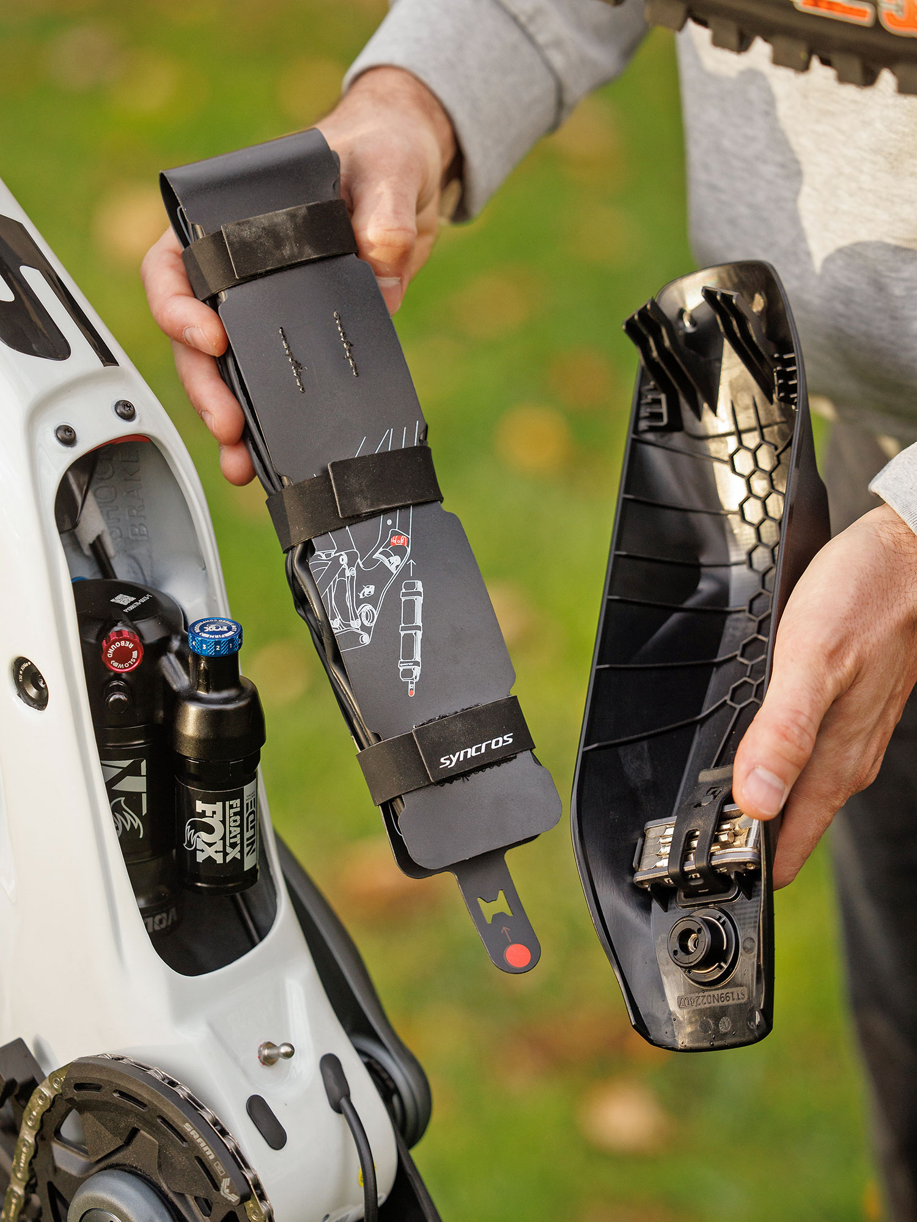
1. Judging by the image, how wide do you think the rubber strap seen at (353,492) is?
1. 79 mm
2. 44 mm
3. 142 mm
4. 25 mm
4. 25 mm
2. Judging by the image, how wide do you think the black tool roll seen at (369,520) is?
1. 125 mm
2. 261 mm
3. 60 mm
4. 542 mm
3. 60 mm
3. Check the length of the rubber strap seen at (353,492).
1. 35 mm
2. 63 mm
2. 63 mm
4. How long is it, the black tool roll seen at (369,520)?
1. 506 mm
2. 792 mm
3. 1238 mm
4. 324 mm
4. 324 mm
